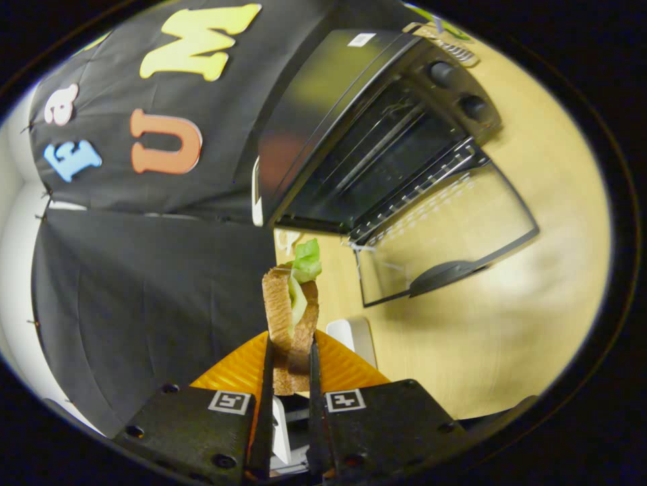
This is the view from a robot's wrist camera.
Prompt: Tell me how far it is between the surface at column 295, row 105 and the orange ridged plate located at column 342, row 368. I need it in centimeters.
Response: Just about 34.5 cm.

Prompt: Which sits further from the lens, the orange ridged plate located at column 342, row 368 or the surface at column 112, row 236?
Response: Looks like the surface at column 112, row 236.

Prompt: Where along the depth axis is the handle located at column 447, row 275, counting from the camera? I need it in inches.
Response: It's 10.3 in away.

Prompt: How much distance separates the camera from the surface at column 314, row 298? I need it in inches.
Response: Looks like 5.3 in.

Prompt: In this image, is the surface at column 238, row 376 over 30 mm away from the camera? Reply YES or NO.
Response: YES

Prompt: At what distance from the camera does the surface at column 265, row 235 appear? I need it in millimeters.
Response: Roughly 1025 mm.

